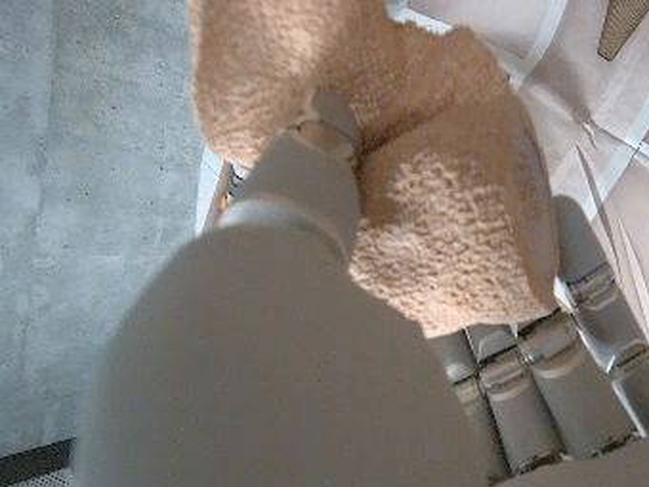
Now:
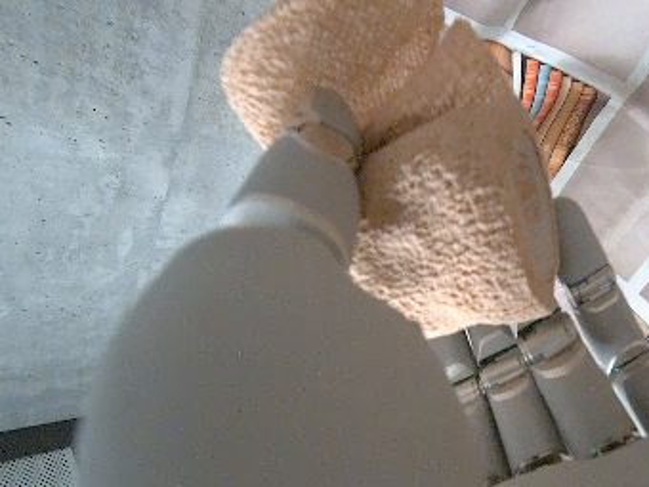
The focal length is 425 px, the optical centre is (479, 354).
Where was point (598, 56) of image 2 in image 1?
[496, 32]
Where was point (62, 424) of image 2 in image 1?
out of view
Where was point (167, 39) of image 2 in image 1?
[11, 24]
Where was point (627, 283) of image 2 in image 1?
hidden
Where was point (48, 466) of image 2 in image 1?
out of view
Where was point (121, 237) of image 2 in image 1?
out of view
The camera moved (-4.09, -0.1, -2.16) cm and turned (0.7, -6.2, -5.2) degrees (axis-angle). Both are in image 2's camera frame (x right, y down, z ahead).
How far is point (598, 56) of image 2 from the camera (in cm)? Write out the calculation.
In image 1: (496, 32)
Lens distortion: small, but non-square pixels can throw off triangulation
Depth by eye ≈ 52.1 cm
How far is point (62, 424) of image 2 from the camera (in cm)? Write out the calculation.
In image 1: out of view, so can't triangulate
Depth by eye ≈ 113.1 cm
